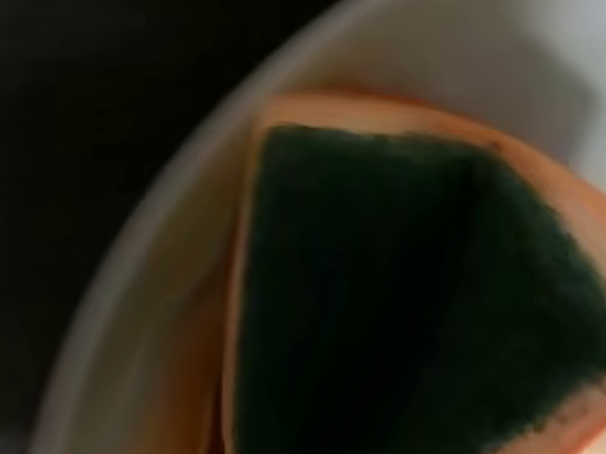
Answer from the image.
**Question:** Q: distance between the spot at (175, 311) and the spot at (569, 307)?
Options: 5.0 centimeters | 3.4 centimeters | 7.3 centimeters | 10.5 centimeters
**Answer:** 5.0 centimeters

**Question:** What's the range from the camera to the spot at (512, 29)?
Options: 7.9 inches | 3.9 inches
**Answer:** 3.9 inches

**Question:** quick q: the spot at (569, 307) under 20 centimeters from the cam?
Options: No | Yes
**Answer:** Yes

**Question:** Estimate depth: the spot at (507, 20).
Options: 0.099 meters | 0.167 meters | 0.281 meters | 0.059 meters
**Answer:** 0.099 meters

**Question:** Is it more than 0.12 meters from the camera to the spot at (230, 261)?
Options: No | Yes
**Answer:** No

